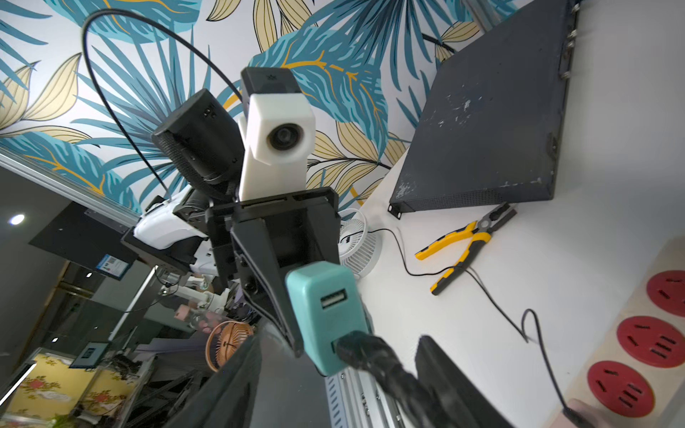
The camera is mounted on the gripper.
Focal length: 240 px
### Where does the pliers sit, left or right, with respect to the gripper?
Right, that's it.

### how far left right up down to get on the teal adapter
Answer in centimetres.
The offset is 0.7 cm to the left and 1.4 cm up.

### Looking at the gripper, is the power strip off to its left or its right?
Right.

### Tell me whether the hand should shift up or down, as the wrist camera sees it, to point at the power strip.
Looks like down.

